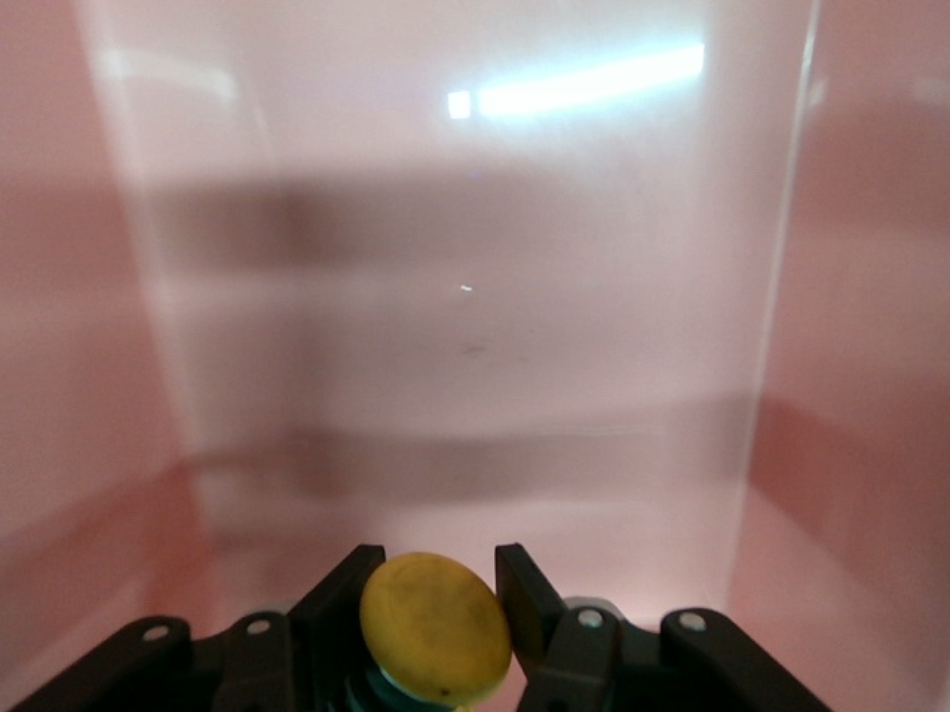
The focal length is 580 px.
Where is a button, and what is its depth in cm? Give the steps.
Position in the image: (434, 625)
Opposite edges: (376, 664), (494, 596)
Size in the image = √((494 − 376)² + (664 − 596)²) = 136 px
True size ≈ 3.1 cm
Distance from the camera = focal length × true size ÷ size in the image = 580 × 3.1 ÷ 136 = 13.2 cm
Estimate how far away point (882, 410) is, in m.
0.154
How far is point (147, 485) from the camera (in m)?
0.201
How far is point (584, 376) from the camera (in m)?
0.213
